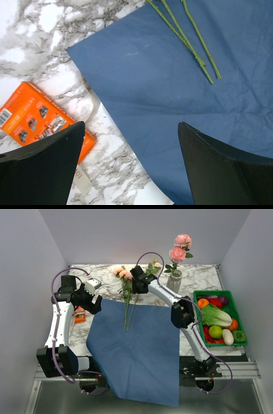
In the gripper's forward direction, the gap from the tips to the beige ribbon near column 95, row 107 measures 130 millimeters.
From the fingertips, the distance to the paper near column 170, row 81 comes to 205 millimeters.
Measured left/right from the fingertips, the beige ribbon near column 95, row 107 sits 79 millimeters to the left.
